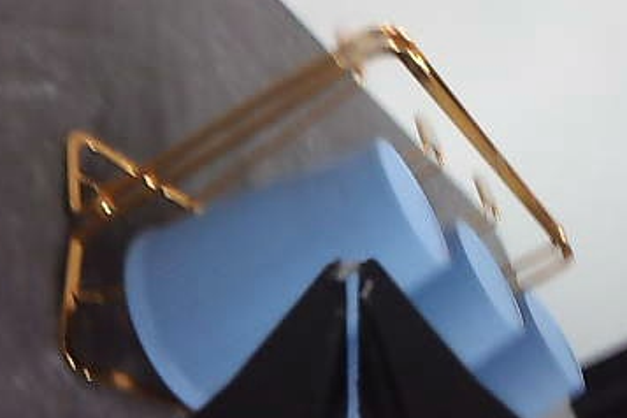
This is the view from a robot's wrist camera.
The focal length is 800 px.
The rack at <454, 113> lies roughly 0.25m from the fingertips.
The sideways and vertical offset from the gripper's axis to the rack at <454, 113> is 0.05m right and 0.07m down.
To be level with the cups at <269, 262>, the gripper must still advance 0.15m.
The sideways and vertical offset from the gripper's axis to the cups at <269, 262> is 0.03m left and 0.09m down.
